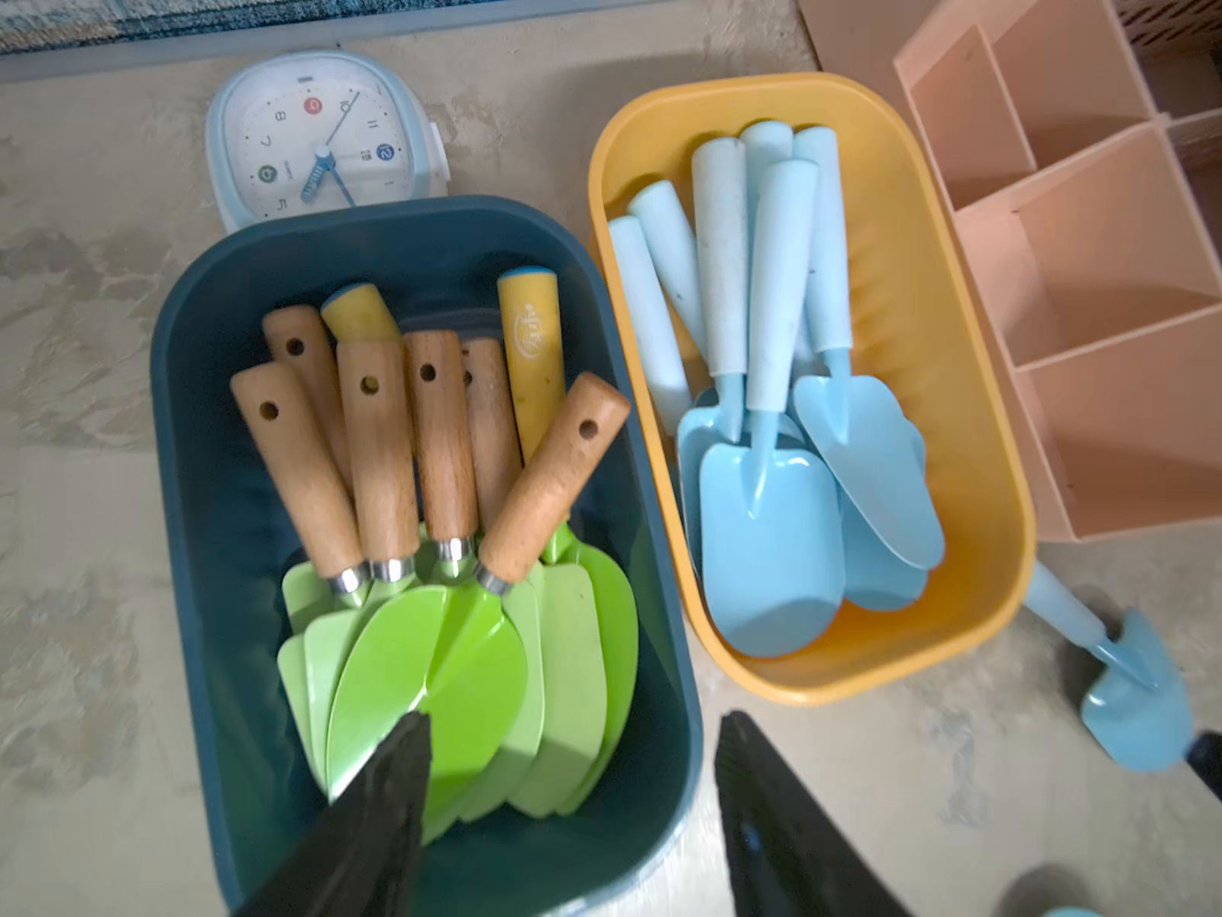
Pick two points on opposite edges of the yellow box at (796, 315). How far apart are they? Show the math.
True span ≈ 24.6 cm
Edges: (733, 78), (894, 680)
Span in pixels = √((894 − 733)² + (680 − 78)²) = 623 px
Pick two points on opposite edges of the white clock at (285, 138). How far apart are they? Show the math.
True span ≈ 9.2 cm
Edges: (207, 152), (426, 114)
Span in pixels = √((426 − 207)² + (152 − 114)²) = 222 px
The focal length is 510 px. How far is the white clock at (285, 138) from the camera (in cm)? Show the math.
Depth = focal length × true span ÷ span in pixels = 510 × 9.2 ÷ 222 = 21.1 cm
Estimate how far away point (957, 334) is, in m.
0.23
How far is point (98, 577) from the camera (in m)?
0.22
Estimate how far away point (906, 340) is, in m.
0.25
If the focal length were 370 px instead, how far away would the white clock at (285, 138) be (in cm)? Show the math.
Depth = focal length × true span ÷ span in pixels = 370 × 9.2 ÷ 222 = 15.3 cm
